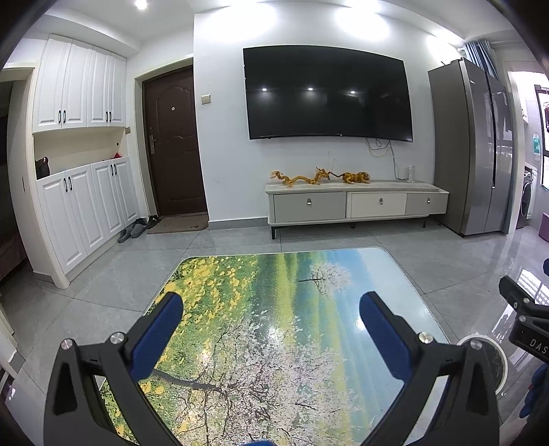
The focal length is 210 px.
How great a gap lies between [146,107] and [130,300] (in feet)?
8.011

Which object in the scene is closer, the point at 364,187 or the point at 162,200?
the point at 364,187

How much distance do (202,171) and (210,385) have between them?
1875 millimetres

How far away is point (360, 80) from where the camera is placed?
4.562 feet

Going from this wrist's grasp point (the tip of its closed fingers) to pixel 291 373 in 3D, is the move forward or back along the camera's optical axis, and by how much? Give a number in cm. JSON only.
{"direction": "forward", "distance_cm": 11.8}

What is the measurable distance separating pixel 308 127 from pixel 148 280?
1.724 metres

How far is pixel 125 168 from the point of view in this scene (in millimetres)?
2085

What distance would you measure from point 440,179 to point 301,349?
2.331m

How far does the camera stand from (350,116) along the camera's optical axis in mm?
1538

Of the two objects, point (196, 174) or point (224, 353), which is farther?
point (196, 174)

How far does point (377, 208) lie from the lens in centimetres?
162.6

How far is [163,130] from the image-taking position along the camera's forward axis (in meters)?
2.226

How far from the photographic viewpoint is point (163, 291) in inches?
17.50

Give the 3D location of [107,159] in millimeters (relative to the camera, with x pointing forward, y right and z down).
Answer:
(1935, -2057, -904)

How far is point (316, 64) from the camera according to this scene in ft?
4.456

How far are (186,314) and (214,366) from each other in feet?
0.468

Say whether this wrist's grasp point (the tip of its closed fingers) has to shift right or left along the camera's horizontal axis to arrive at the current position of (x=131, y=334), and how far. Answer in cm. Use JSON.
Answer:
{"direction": "left", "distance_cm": 5.8}

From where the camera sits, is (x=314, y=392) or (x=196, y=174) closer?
(x=314, y=392)

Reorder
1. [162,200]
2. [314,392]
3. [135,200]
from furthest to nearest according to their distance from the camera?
1. [162,200]
2. [135,200]
3. [314,392]

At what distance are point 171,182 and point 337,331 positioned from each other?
271.6 cm

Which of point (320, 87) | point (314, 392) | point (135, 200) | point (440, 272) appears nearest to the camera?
point (314, 392)

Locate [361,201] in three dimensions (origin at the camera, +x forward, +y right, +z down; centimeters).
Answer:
(161.0, 73.9, -24.5)

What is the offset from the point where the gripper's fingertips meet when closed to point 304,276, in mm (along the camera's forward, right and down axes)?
(337, 75, 68)

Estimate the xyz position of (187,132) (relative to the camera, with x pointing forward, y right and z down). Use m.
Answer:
(2.238, -1.036, -1.212)

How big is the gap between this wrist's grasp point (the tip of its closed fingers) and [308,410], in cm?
20.4

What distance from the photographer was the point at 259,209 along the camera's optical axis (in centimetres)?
197.2

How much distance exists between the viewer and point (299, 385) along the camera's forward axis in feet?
0.750
